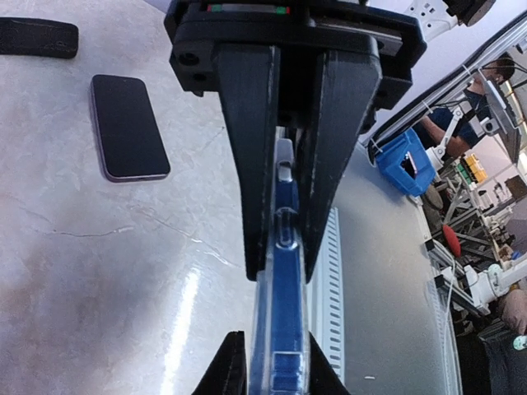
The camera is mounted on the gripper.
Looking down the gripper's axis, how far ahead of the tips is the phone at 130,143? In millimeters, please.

Approximately 207 millimeters.

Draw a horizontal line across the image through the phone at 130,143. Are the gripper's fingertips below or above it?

Below.

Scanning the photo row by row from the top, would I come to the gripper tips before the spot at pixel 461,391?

Yes.

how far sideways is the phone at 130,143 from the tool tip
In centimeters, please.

Left 13.6 centimeters.

